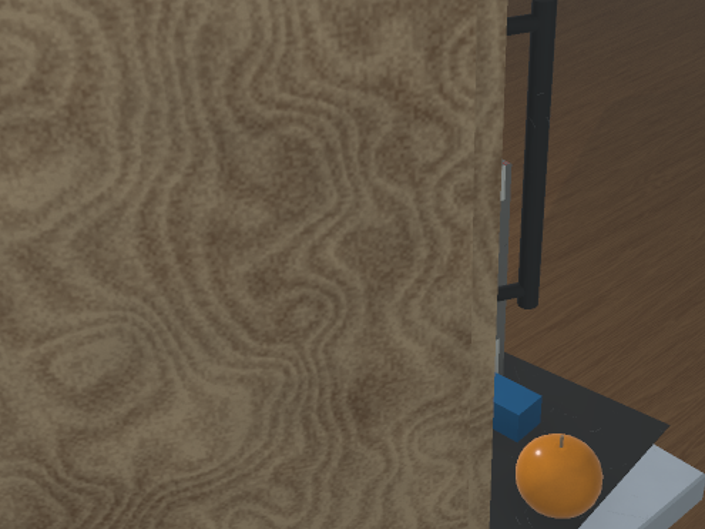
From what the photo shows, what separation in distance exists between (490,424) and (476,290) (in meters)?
0.088

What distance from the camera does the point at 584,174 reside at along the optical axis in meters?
2.857

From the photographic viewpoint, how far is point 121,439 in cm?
43.4

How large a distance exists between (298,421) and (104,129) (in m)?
0.179

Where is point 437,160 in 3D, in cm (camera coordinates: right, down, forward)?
(3.7, -4.5, 40.3)

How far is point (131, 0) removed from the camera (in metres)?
0.335

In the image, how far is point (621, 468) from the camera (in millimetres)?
716

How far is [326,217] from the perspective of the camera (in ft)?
1.321

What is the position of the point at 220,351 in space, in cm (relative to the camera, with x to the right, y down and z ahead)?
(-6.1, 4.0, 42.3)

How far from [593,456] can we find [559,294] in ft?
5.571

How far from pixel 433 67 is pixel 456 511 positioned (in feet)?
0.849

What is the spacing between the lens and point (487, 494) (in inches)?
20.65

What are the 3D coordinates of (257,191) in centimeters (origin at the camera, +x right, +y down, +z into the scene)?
(-4.0, -3.1, 38.8)

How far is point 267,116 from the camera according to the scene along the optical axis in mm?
372

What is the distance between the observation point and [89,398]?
41.8cm

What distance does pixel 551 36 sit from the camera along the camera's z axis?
419mm
